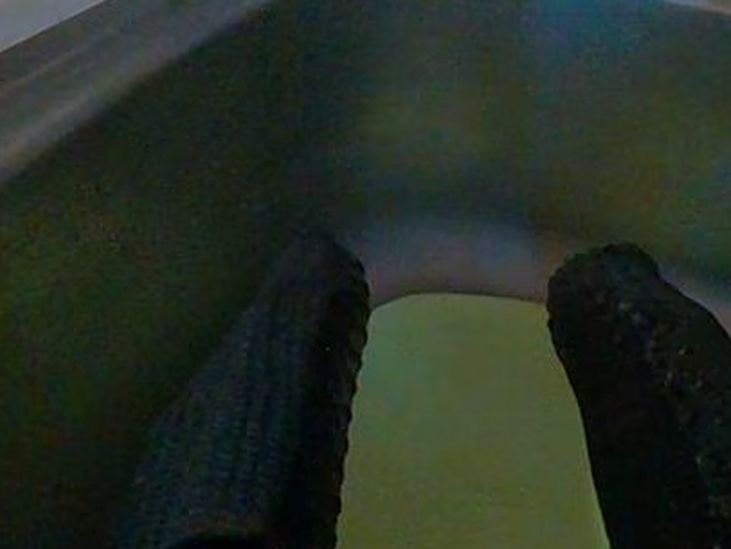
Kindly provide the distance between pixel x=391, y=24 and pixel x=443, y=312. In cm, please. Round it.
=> 14
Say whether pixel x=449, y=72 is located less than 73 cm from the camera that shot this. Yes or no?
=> Yes
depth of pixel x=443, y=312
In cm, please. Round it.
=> 36
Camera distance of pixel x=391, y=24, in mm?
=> 305
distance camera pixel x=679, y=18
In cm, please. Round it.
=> 30
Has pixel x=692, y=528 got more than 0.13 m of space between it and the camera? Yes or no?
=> No
